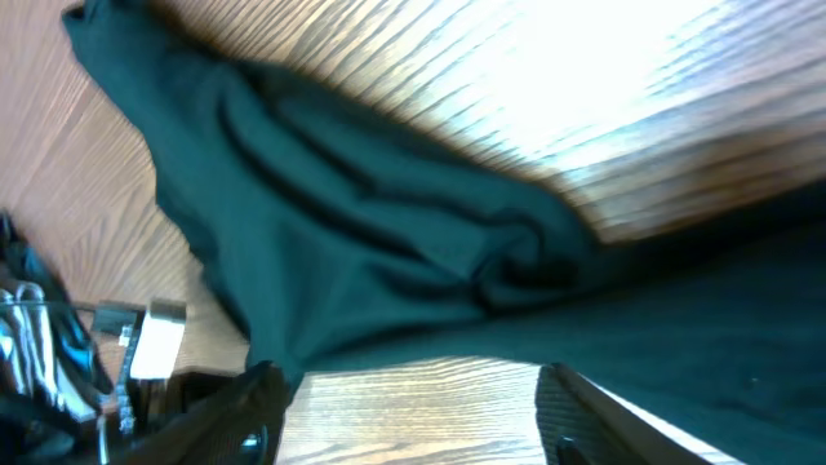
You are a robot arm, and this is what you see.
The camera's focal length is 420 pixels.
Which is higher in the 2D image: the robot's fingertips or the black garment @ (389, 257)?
In the 2D image, the black garment @ (389, 257) appears higher than the robot's fingertips.
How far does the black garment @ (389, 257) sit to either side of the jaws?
Just about 1.2 cm to the left.
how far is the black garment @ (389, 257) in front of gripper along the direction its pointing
Something like 13.4 cm.
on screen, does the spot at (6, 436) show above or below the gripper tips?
In the photo, the spot at (6, 436) is below the gripper tips.
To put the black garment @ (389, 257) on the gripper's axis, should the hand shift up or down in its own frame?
The gripper should go down.
